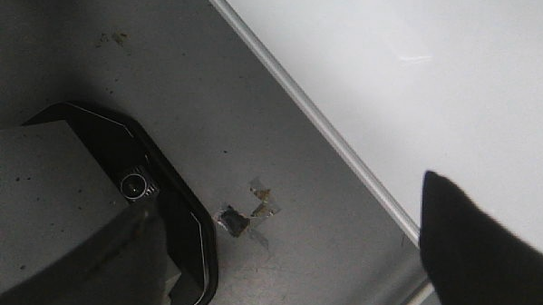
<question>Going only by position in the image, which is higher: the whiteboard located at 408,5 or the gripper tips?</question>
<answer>The whiteboard located at 408,5.</answer>
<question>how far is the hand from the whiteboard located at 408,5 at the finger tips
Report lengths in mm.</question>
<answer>246 millimeters.</answer>
